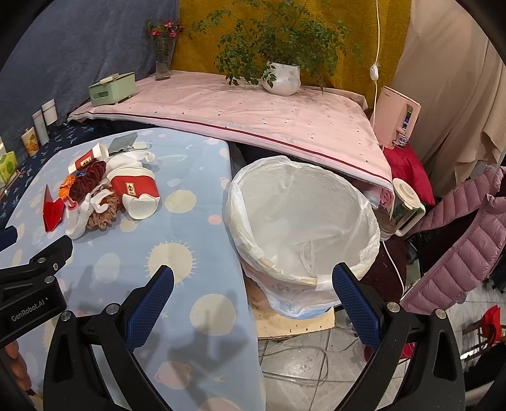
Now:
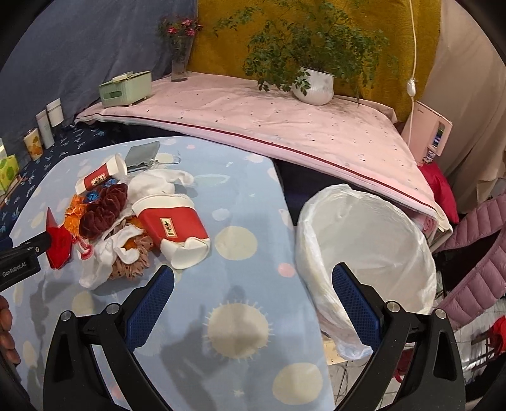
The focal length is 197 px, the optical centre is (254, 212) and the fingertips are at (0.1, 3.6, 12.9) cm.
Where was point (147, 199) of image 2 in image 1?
[118, 169]
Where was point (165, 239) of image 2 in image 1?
[125, 194]
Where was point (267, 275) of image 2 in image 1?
[199, 223]
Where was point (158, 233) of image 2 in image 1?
[122, 191]
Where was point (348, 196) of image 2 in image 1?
[287, 166]
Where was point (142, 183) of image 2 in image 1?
[118, 162]
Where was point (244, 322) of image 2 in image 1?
[175, 257]
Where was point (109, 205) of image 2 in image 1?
[91, 175]
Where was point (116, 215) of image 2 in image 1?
[96, 183]
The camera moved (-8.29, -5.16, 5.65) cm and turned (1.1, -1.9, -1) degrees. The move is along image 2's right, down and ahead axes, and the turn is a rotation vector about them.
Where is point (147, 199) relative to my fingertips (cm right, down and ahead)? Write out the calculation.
In image 1: (118, 169)
Lens distortion: too large to triangulate
Estimated depth ≈ 20.8 cm
Right of the camera ≈ -12.6 cm
Down from the camera ≈ -1.6 cm
Offset = (right, down, depth) - fingertips = (-12.6, -1.6, 20.8) - (0.1, 3.6, 12.9) = (-12.7, -5.2, 7.9) cm
Would the fingertips close on that exact spot? no
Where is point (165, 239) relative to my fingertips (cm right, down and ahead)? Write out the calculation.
In image 1: (125, 194)
Lens distortion: too large to triangulate
Estimated depth ≈ 18.1 cm
Right of the camera ≈ -8.9 cm
Down from the camera ≈ 2.7 cm
Offset = (right, down, depth) - fingertips = (-8.9, 2.7, 18.1) - (0.1, 3.6, 12.9) = (-9.0, -0.9, 5.2) cm
Would the fingertips close on that exact spot? no
